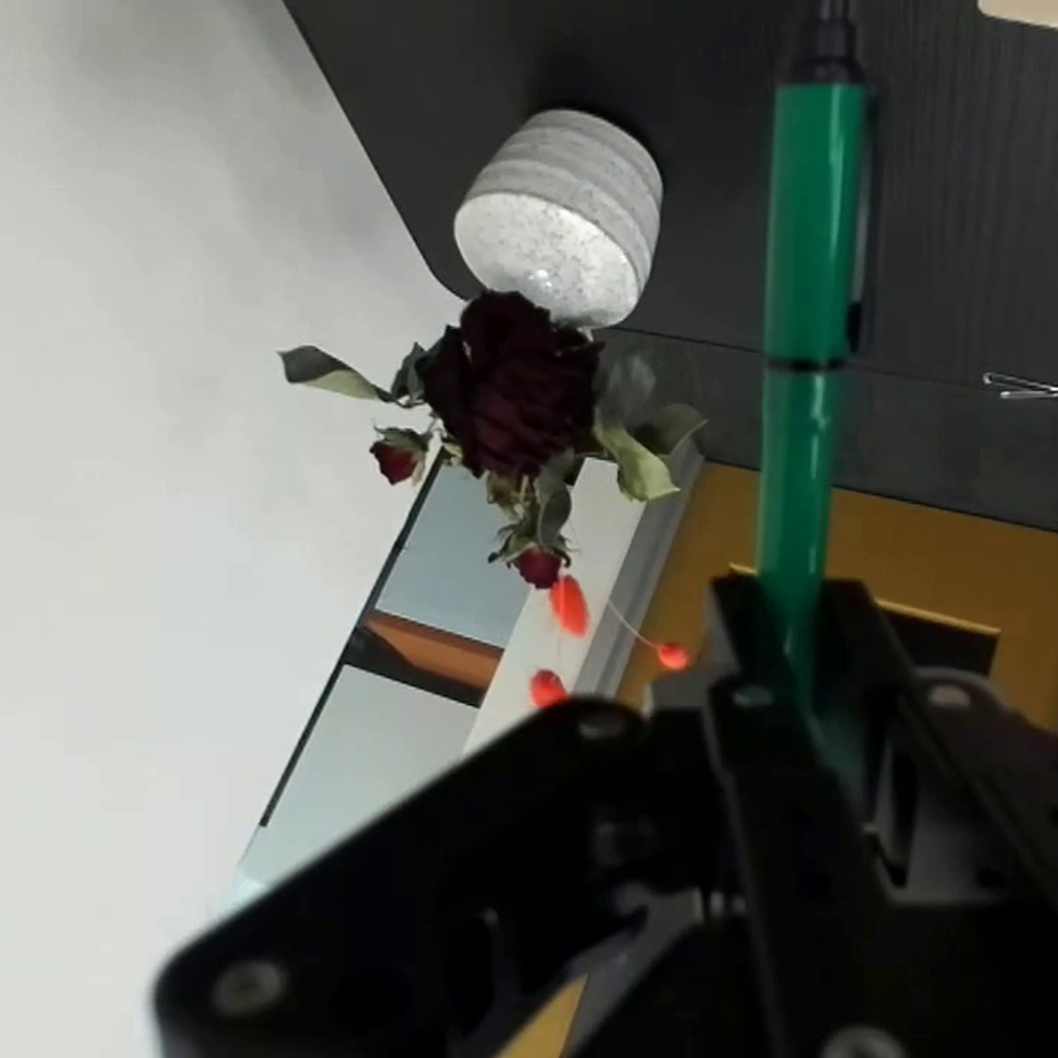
Is the breadth of the white vase smaller than 10 centimeters?
(A) Yes
(B) No
A
Between the green pen at (x=825, y=85) and the white vase at (x=557, y=218), what's the distance?
(A) 12.7 centimeters
(B) 25.1 centimeters
B
